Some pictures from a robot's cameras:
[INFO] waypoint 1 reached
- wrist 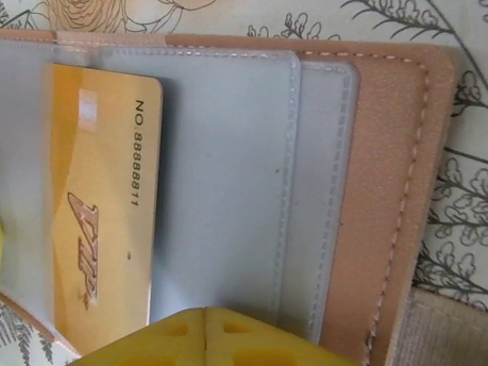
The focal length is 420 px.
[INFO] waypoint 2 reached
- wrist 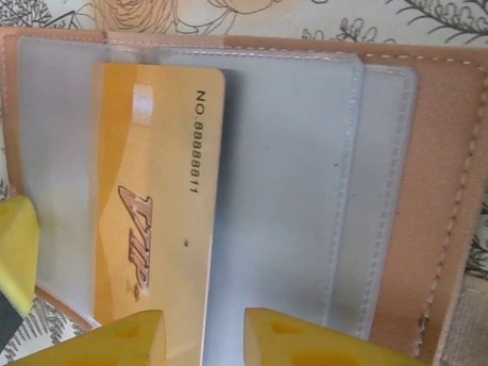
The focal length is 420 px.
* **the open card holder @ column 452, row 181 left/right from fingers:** right: 5 cm
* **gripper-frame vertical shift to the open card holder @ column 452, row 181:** up: 4 cm
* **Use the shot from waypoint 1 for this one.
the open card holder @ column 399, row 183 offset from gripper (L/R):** right: 3 cm
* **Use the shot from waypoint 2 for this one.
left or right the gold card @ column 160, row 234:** left
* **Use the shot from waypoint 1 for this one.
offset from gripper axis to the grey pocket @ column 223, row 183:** right: 0 cm, up: 3 cm
